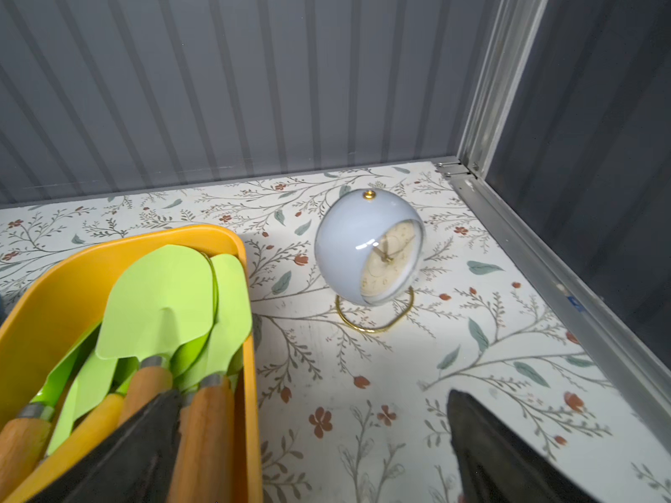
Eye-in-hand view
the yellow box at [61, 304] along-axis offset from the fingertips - 118mm
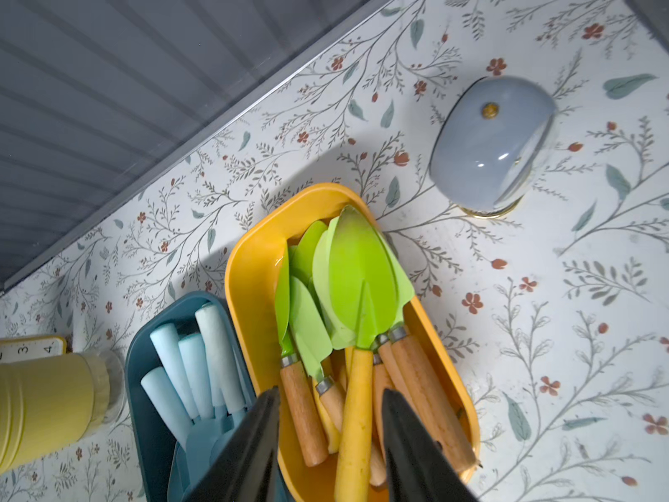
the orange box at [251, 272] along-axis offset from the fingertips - 197mm
